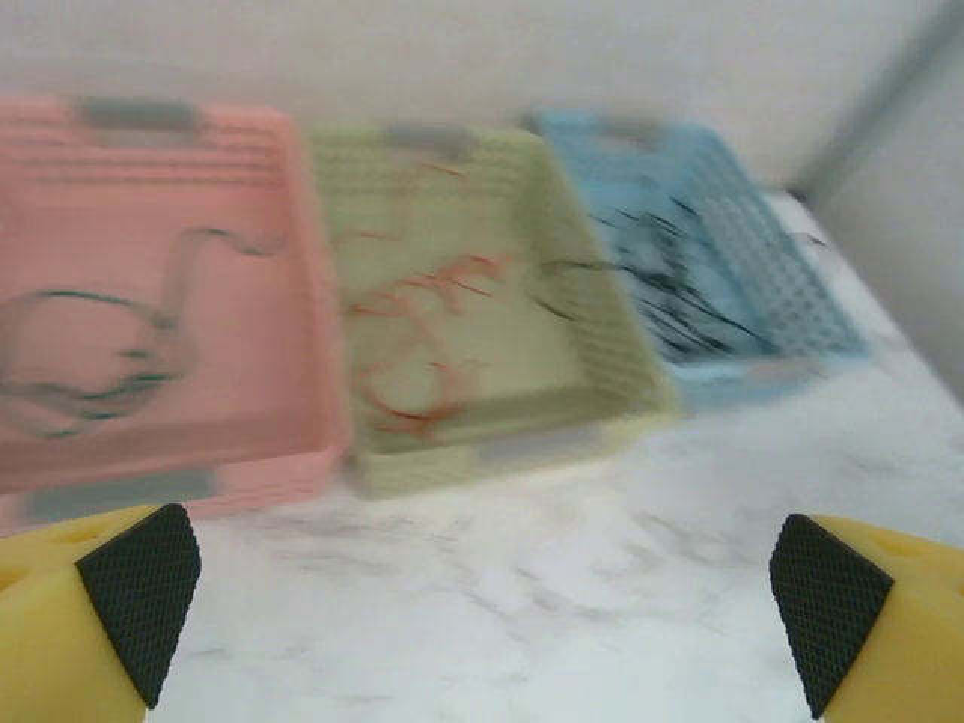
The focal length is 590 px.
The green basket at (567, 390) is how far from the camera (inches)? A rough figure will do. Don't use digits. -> Eighteen inches
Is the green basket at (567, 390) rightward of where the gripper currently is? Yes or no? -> Yes
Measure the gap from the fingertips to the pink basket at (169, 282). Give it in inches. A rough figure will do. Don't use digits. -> Sixteen inches
